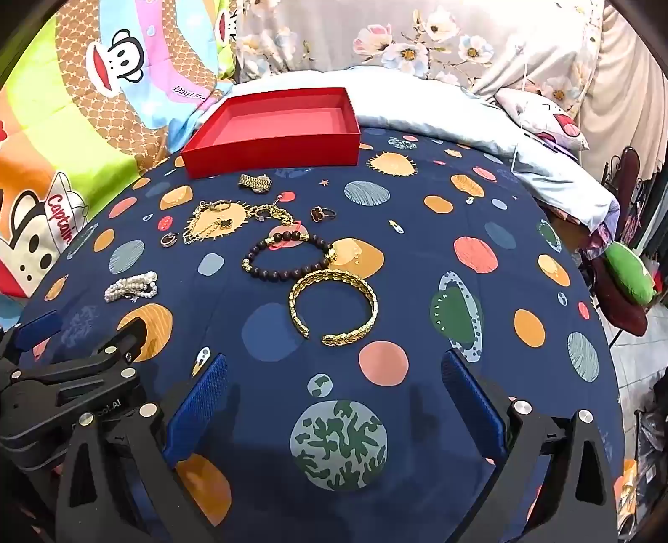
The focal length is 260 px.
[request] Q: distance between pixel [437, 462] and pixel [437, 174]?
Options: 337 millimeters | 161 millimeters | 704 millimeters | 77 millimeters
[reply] 337 millimeters
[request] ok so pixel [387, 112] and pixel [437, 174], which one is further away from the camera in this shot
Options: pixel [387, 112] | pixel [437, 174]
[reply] pixel [387, 112]
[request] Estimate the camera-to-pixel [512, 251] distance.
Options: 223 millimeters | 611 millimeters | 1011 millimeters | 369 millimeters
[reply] 223 millimeters
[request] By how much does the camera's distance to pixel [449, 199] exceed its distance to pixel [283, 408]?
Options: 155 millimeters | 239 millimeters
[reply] 155 millimeters
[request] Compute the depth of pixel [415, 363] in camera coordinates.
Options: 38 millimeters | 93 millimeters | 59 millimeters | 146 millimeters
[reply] 146 millimeters
